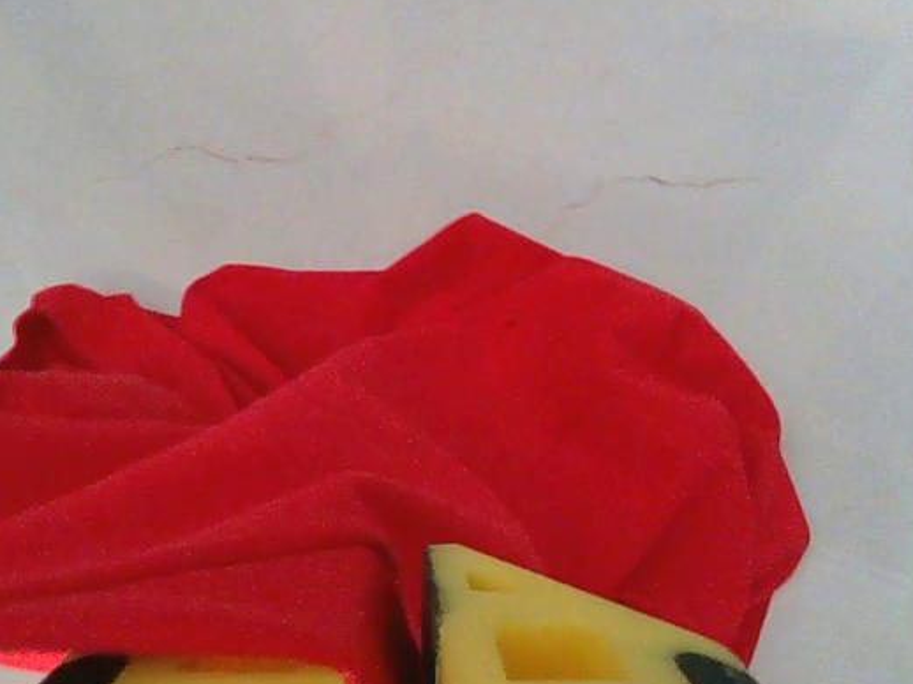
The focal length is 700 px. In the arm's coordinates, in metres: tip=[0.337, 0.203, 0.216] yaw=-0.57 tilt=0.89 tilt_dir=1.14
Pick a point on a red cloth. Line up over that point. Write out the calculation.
Red cloth: pixel (534, 401)
Going straight down, the gripper lands at: (477, 612)
Offset right in the picture ≈ 0.027 m
Offset up in the picture ≈ 0.075 m
Picture right, in the arm's axes = (cos(yaw), sin(yaw)) = (cos(-0.57), sin(-0.57)) = (0.842, -0.540)
Picture up, in the arm's axes = (-sin(yaw), cos(yaw)) = (0.540, 0.842)
Move = offset right × picture right + offset up × picture up = 0.027 × (0.842, -0.540) + 0.075 × (0.540, 0.842) = (0.063, 0.049) m
Target = tip + move = (0.337, 0.203) + (0.063, 0.049) = (0.400, 0.252) m
Distance to move = √(0.063² + 0.049²) = 0.080 m
Lined up already (within 0.02 m)? 0.080 ≥ 0.02, so no
